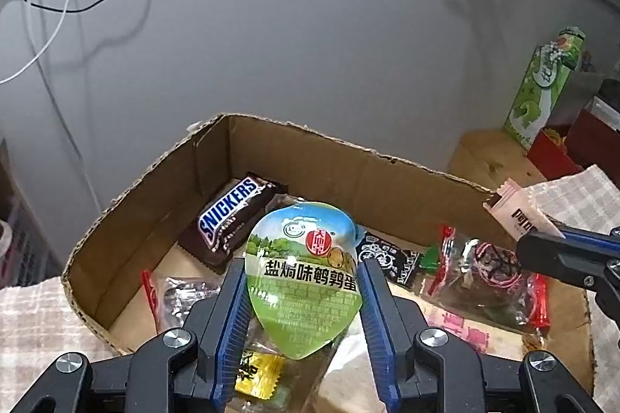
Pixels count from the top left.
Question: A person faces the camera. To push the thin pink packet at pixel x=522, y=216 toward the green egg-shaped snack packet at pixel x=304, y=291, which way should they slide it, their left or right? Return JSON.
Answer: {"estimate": "right"}

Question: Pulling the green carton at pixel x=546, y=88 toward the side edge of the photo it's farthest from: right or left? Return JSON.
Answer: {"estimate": "left"}

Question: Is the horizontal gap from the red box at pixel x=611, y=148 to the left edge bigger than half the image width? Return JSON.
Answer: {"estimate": "yes"}

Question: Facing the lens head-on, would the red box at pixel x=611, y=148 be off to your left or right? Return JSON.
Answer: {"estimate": "left"}

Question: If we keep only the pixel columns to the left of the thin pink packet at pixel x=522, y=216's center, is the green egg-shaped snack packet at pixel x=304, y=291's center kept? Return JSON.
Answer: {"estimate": "yes"}

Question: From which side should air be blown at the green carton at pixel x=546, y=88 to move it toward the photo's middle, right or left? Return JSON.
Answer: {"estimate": "right"}

